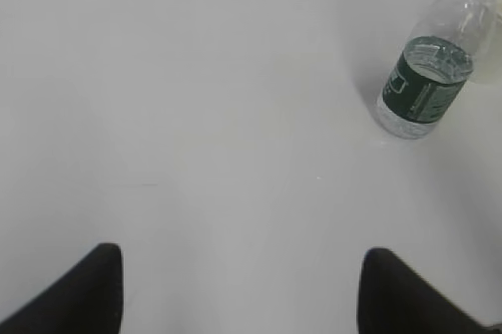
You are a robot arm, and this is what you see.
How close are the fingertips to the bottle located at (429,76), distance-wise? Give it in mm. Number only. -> 312
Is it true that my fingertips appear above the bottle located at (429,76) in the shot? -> no
